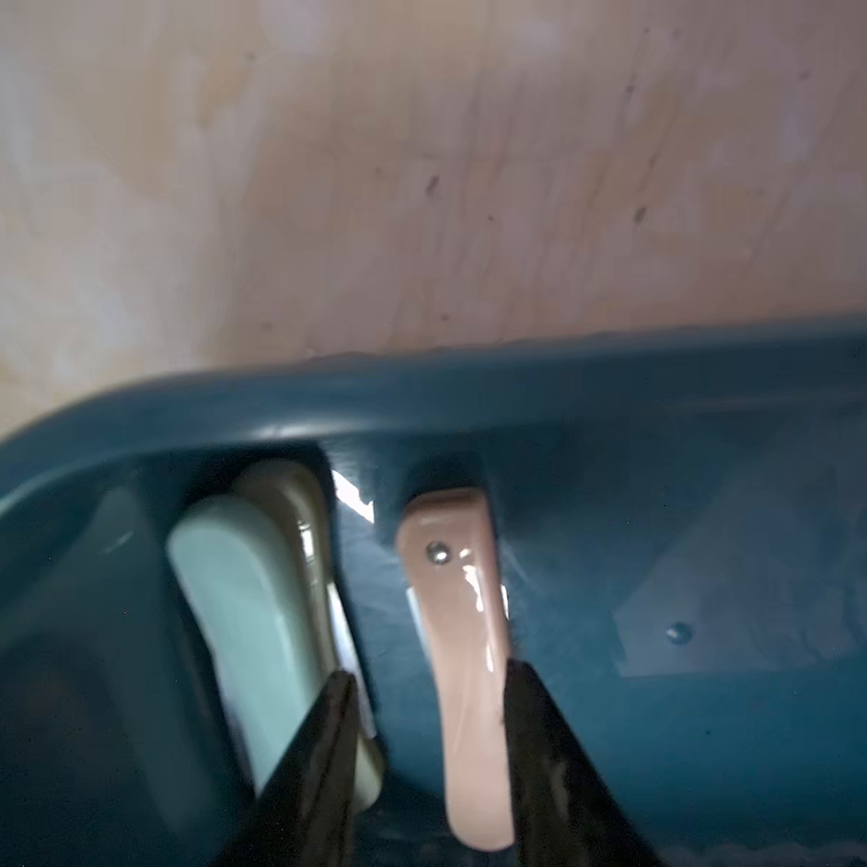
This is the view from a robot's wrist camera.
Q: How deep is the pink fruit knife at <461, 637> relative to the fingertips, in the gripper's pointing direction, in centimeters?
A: 1.6cm
